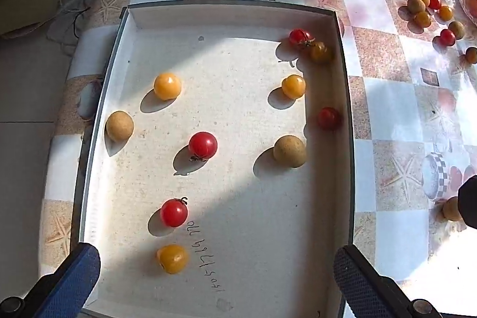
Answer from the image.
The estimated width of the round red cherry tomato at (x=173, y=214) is 22 mm.
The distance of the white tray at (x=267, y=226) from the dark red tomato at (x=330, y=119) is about 104 mm.
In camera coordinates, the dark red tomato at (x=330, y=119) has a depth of 222 mm.
